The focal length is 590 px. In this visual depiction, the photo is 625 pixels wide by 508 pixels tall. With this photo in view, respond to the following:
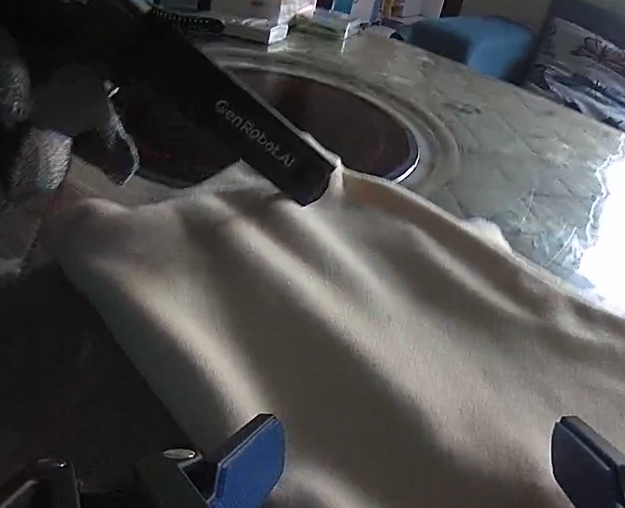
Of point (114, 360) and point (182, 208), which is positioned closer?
point (114, 360)

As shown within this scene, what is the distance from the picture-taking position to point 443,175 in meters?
0.368

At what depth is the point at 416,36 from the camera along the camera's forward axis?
1.435 metres

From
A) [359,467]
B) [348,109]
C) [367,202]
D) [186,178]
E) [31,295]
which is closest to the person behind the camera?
[359,467]

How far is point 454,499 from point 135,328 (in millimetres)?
114

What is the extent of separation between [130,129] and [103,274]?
19.4 cm

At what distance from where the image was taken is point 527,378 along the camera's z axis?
0.605 feet

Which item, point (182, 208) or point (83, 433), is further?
point (182, 208)

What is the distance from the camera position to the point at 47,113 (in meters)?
0.182

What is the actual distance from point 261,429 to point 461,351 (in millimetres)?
98

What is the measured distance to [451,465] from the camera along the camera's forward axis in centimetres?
15.2

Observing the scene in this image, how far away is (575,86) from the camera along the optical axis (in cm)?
160.4

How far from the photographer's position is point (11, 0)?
144 mm

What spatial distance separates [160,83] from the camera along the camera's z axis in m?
0.169

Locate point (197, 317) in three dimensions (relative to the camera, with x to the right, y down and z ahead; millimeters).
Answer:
(-39, 21, 194)

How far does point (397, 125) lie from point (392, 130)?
13 millimetres

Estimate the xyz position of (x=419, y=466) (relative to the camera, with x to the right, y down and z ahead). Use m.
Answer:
(0.029, 0.059, 0.153)

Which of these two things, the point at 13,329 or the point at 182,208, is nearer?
the point at 13,329

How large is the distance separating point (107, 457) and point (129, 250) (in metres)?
0.079

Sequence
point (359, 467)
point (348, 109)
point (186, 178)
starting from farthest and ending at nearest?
1. point (348, 109)
2. point (186, 178)
3. point (359, 467)

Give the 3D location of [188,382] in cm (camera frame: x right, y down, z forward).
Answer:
(-3.9, 3.8, 17.4)

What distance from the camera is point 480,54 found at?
1448 millimetres

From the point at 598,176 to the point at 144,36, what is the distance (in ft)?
1.258
